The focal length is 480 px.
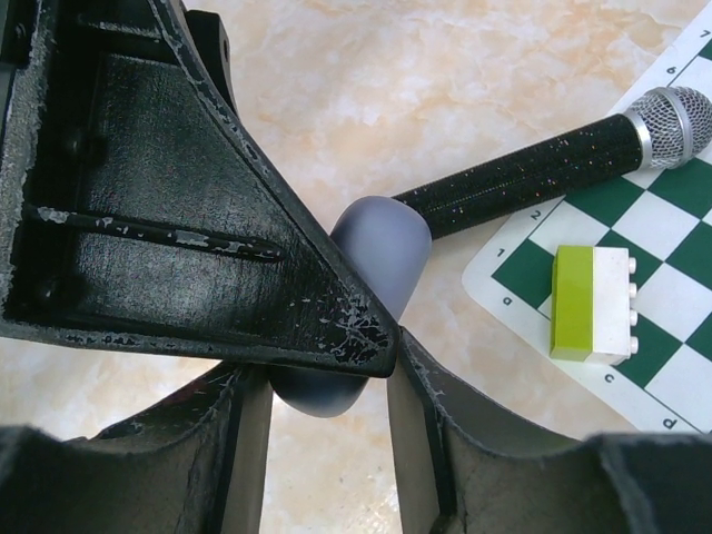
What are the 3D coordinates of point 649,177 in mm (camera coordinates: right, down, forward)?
(198, -60, 327)

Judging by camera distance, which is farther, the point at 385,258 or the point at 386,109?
the point at 386,109

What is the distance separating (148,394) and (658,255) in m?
0.372

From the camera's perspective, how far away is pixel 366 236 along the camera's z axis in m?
0.121

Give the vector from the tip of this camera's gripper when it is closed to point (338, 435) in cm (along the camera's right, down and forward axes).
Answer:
(-0.4, 9.1, 17.0)

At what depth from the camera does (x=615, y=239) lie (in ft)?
1.042

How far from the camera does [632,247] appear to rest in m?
0.313

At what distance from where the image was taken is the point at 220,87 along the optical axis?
0.511ft

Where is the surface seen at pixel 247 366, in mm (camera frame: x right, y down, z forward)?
(-25, 23, 109)

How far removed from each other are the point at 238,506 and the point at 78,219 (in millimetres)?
61

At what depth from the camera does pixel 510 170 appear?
316mm

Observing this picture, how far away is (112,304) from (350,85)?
1.222 feet

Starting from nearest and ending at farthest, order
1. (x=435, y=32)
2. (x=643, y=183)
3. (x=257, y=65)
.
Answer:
(x=643, y=183) → (x=435, y=32) → (x=257, y=65)

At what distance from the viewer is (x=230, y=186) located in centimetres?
10.0

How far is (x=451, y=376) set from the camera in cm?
10.0

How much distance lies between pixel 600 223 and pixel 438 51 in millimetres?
203

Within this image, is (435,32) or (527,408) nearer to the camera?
(527,408)

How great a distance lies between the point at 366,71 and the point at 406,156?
10.1cm

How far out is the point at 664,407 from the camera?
0.276 metres

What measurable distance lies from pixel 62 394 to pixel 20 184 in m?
0.374

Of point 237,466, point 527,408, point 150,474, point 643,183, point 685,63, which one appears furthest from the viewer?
point 685,63

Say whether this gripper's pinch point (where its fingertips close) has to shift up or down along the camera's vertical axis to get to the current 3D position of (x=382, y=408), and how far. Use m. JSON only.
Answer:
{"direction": "down", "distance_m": 0.072}

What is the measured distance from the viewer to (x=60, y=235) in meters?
0.094

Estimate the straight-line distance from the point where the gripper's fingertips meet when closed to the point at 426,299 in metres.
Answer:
0.197

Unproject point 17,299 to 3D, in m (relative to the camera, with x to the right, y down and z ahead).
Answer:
(-0.063, 0.006, 0.087)

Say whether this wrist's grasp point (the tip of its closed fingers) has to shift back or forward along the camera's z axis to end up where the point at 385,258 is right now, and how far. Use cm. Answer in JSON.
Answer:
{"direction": "back", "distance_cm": 2.9}

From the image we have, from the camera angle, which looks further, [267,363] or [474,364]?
[474,364]
